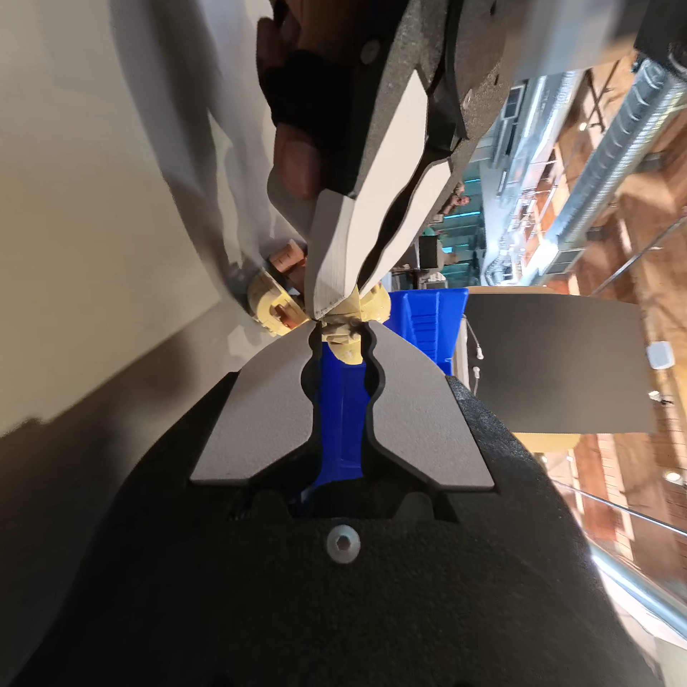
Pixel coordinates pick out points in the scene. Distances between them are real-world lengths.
Any idea how far the spot at (88, 385) is from the spot at (453, 4)? Answer: 6.1 in
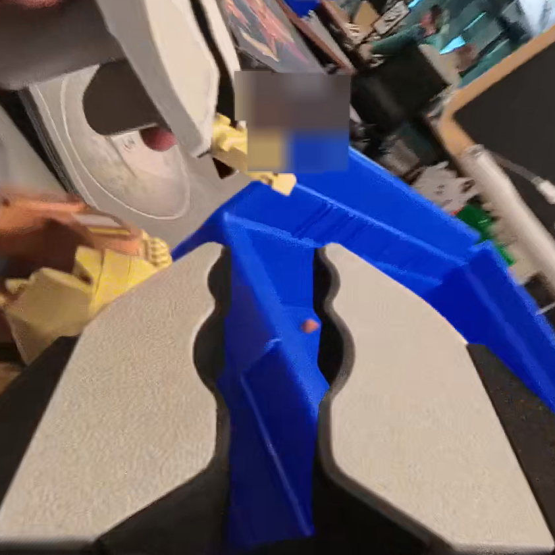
Any idea how far the spot at (2, 403) is from the spot at (534, 456)? Answer: 3.1 in
